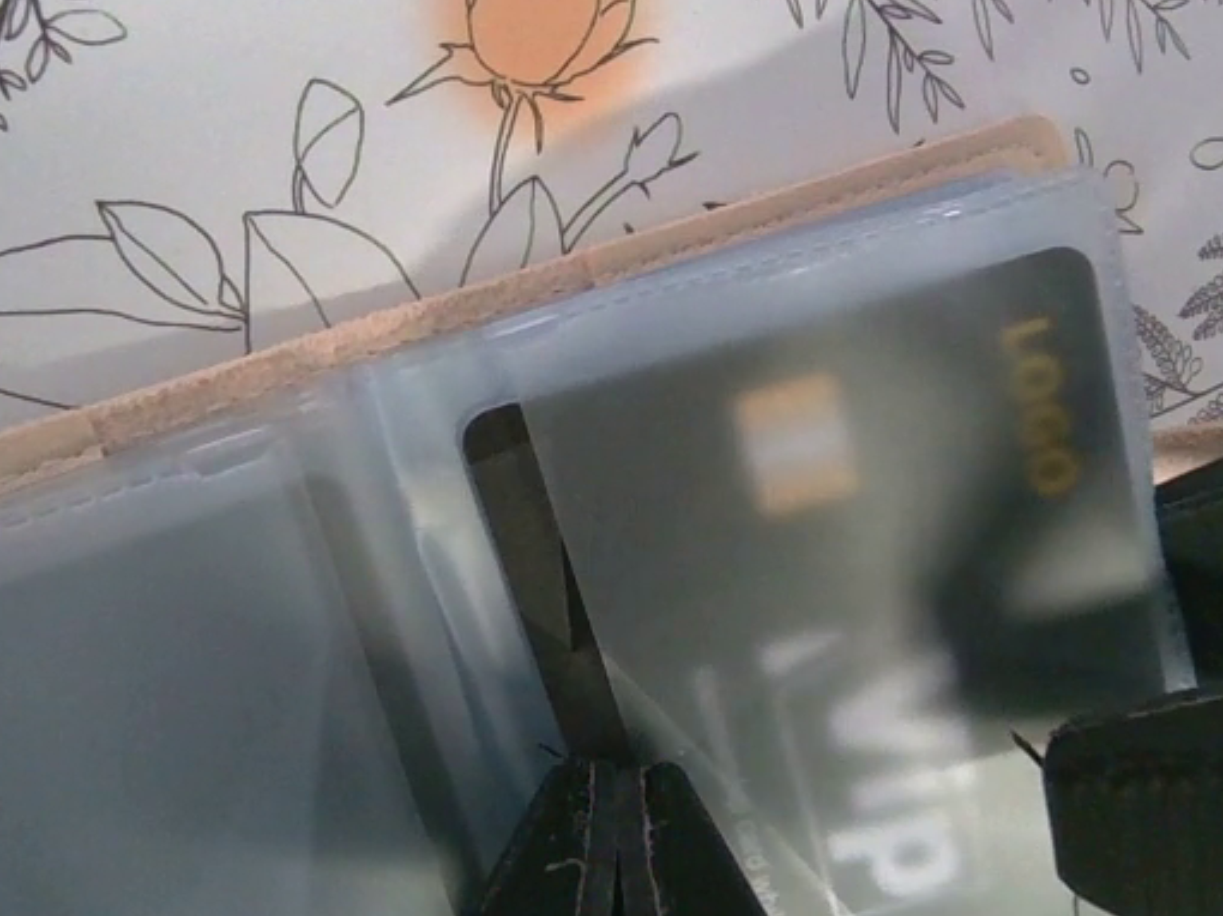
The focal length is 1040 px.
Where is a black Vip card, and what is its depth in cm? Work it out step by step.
Position in the image: (840, 487)
Opposite edges: (632, 680), (1142, 529)
Span in the image = sqrt((1142 - 632)**2 + (680 - 529)**2) = 532 px
Real span ~ 4.8 cm
Distance from the camera = focal length * real span / span in the image = 1040 * 4.8 / 532 = 9.4 cm
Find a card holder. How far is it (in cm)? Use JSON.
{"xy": [85, 756], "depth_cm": 7.5}
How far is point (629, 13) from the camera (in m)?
0.096
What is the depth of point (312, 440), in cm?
8.2
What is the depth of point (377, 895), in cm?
8.5
